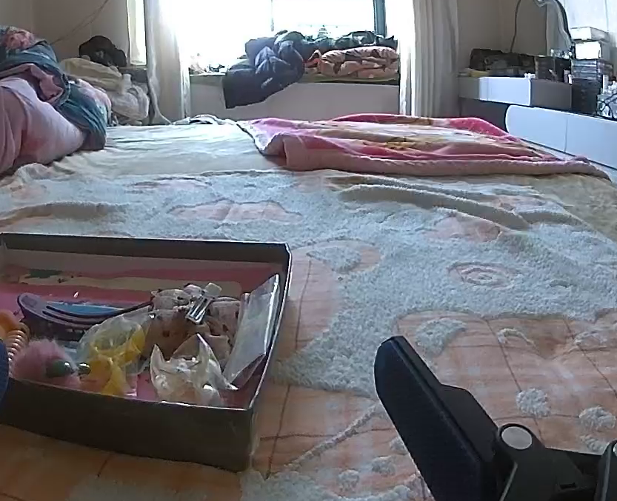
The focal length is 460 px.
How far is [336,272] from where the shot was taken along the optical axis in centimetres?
44.1

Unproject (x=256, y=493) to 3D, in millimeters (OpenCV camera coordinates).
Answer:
(-17, 110, 185)

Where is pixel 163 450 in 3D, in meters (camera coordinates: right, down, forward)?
(-0.064, 0.097, 0.194)

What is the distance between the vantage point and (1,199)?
65.1cm

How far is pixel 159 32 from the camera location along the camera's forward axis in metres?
2.43

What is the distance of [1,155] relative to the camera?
0.80 metres

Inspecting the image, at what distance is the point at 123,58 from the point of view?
253.2cm

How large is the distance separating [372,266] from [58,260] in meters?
0.32

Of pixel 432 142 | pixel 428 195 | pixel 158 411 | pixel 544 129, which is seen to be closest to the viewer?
pixel 158 411

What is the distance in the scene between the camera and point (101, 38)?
7.999 ft

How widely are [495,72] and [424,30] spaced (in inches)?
21.19

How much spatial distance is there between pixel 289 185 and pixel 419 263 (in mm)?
330

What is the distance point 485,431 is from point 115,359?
223 millimetres

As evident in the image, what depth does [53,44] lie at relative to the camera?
2.47 m

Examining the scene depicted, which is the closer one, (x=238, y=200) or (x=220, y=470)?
(x=220, y=470)

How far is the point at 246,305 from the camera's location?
0.30 m

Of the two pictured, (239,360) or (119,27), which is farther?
(119,27)

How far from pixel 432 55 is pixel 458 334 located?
2.80 metres

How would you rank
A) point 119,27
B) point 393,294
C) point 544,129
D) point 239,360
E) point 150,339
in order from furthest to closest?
point 119,27, point 544,129, point 393,294, point 150,339, point 239,360

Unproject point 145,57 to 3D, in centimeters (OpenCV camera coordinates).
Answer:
(-96.3, -119.7, 249.2)

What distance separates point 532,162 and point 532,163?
0.01 meters

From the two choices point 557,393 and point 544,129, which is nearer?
point 557,393

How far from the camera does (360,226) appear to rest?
0.58 metres
